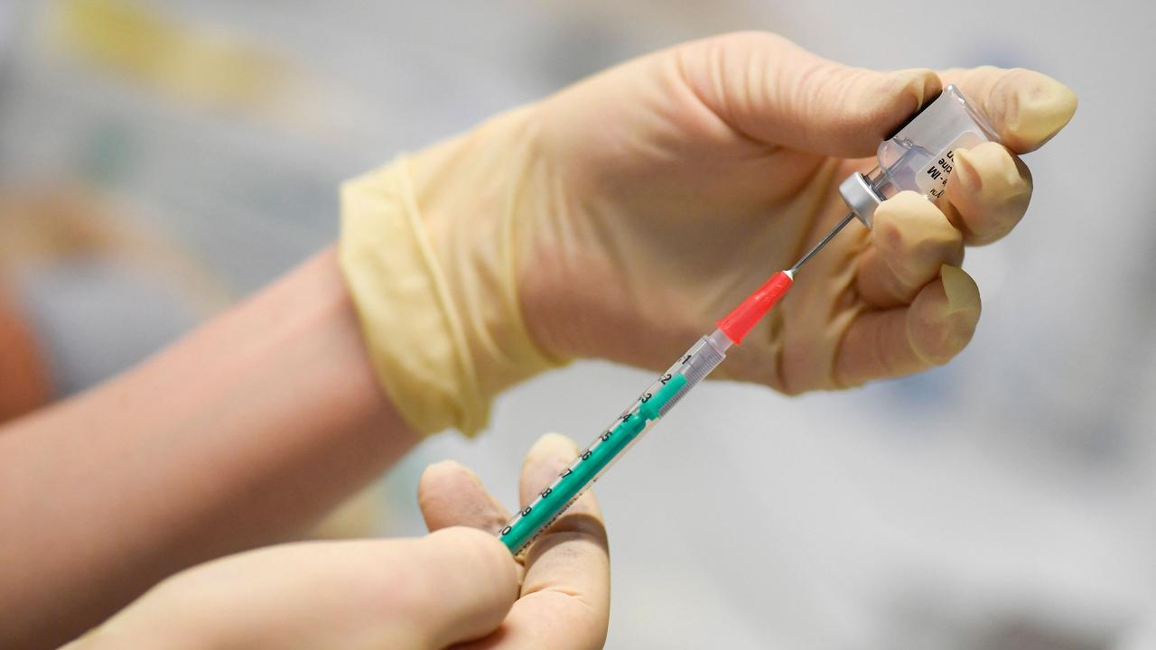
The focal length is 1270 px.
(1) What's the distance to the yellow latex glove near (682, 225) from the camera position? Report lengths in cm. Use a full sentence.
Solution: Looking through the camera, the yellow latex glove near (682, 225) is about 34.4 centimeters away.
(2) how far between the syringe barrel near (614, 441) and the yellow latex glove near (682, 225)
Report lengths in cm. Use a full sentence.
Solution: As the crow flies, the syringe barrel near (614, 441) to the yellow latex glove near (682, 225) is 8.3 centimeters.
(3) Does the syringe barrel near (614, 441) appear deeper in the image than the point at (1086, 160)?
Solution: no
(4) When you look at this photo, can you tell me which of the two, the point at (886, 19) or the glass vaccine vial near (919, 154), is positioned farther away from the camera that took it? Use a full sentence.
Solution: From the camera's viewpoint, the farther of the point at (886, 19) and the glass vaccine vial near (919, 154) is the point at (886, 19).
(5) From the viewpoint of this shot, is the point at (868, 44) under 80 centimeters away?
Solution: yes
